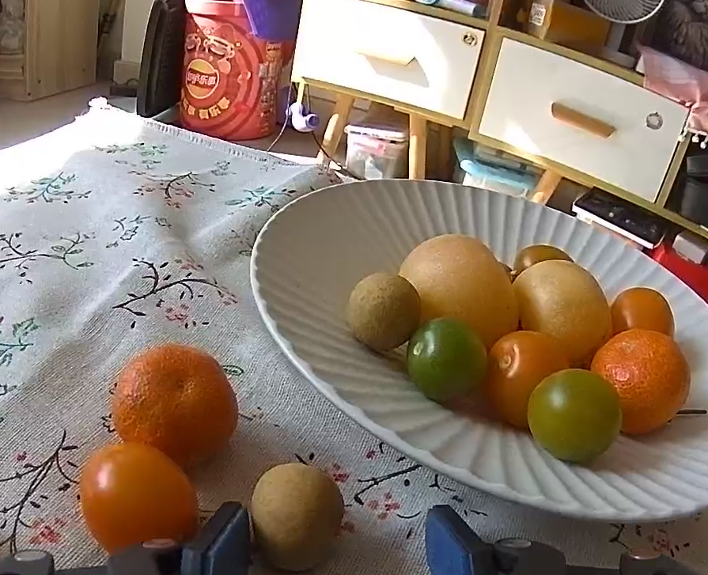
> Tell me how far into the scene the surface at (90, 308) sits, measured from the camera. (in millimeters) No need to be exact. Just the number.
214
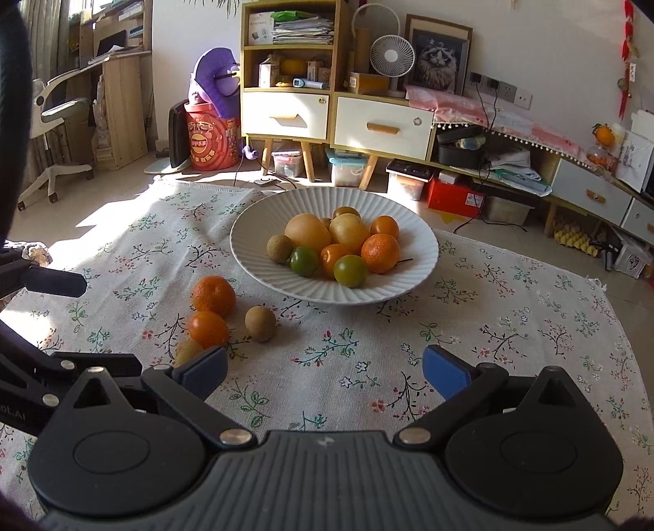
> Tell me how far into the scene the surface at (558, 256) sits, measured from the camera. (in millimeters) No need to be exact. Just the number.
977
